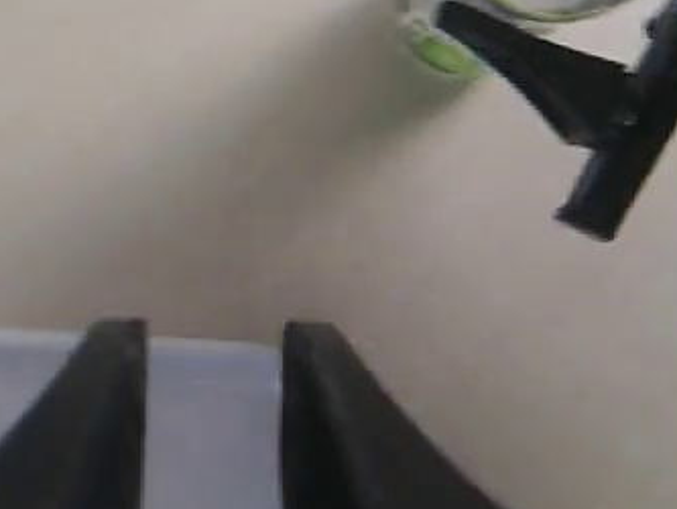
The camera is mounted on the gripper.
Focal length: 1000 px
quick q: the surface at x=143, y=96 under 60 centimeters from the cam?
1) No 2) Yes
2) Yes
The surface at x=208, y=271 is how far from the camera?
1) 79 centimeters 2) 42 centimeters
2) 42 centimeters
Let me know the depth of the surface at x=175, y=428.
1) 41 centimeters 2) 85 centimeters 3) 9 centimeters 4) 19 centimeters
1) 41 centimeters
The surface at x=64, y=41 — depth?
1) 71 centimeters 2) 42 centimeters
2) 42 centimeters
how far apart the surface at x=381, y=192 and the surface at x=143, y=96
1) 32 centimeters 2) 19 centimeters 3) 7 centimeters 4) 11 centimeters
4) 11 centimeters
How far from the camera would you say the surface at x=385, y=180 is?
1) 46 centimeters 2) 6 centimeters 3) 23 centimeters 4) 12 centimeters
1) 46 centimeters
